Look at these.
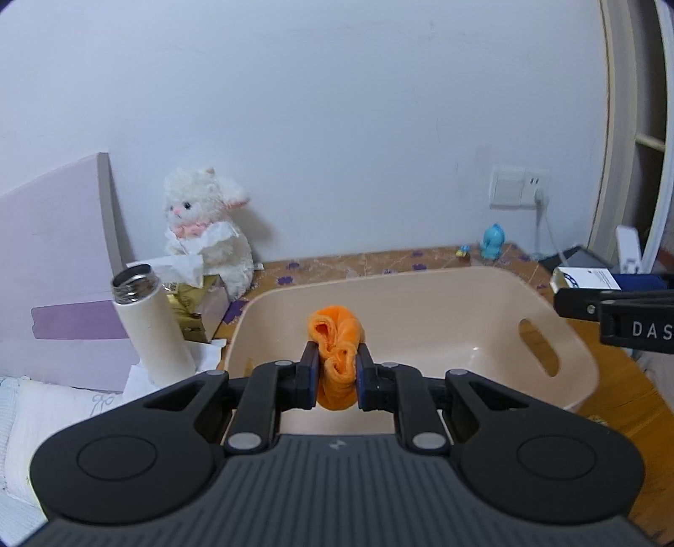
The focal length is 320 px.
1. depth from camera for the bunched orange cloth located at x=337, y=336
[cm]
It's about 14.5cm away.
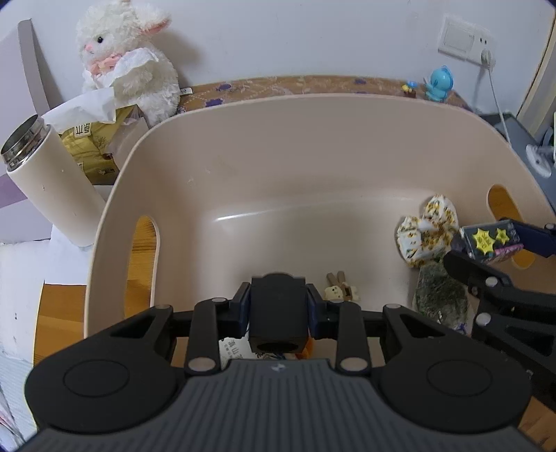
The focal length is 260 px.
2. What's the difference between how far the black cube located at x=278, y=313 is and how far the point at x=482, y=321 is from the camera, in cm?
Depth difference is 4.0cm.
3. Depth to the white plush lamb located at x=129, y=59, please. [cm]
25.0cm or so.
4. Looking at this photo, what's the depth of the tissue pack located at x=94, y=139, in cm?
Depth: 25.4cm.
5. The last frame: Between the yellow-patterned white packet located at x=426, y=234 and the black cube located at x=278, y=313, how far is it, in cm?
That's roughly 17.5cm.
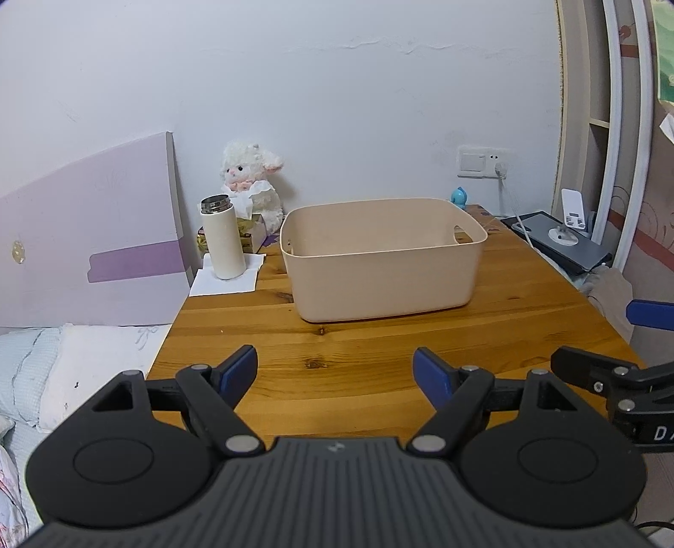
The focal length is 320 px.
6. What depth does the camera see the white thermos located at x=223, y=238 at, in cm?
Roughly 54.6cm.
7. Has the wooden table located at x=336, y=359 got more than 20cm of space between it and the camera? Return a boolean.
true
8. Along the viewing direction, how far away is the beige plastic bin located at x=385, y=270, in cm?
Around 40.3cm.
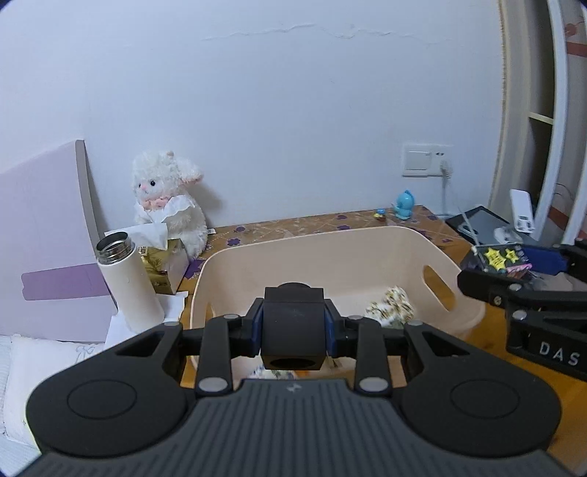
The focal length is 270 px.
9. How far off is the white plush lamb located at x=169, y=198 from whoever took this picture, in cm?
It's roughly 49.3cm from the lens.
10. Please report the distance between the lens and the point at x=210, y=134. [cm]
54.4cm.
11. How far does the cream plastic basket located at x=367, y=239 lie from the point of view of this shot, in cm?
Roughly 38.1cm from the viewpoint.
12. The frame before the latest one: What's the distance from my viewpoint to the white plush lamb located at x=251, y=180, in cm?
70.9cm or so.
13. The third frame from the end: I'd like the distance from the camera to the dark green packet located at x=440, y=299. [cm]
It's roughly 17.5cm from the lens.
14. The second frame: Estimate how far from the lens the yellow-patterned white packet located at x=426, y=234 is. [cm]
22.0cm, roughly.
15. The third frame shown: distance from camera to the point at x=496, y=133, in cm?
Estimated at 78.2cm.
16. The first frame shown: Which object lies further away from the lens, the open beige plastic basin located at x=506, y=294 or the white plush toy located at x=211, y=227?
I think the white plush toy.
